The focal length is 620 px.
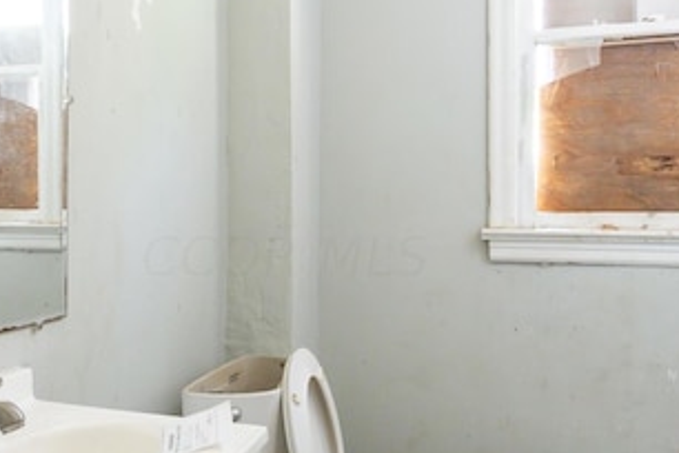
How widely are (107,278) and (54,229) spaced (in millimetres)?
188

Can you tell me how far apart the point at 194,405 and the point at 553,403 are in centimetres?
108

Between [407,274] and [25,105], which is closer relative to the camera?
[25,105]

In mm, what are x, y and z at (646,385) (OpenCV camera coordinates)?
(853, 450, 1811)

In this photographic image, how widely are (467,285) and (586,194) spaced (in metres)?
0.44

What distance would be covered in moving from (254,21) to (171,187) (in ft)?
1.87

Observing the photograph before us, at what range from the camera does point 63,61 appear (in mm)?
1066

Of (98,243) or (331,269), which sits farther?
(331,269)

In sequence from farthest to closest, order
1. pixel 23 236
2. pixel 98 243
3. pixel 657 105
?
1. pixel 657 105
2. pixel 98 243
3. pixel 23 236

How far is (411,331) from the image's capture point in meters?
1.93

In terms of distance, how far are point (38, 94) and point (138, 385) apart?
2.08 ft

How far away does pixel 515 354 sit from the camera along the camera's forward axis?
1872 mm

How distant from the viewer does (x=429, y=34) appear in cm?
195

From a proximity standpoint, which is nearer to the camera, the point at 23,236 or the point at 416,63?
the point at 23,236

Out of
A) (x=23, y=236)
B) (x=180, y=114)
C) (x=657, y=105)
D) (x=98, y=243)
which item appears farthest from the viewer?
(x=657, y=105)

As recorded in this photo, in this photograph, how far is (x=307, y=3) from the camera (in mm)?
1881

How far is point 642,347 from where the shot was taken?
182cm

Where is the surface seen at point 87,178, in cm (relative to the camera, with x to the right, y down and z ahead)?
(-48, -9, 114)

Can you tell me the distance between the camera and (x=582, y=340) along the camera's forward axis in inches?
72.6

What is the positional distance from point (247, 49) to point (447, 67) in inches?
24.2

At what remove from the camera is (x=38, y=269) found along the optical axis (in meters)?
1.01

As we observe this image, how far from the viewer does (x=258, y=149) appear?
172cm

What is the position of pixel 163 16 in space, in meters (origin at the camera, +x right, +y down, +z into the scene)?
(-0.41, -0.48, 1.42)
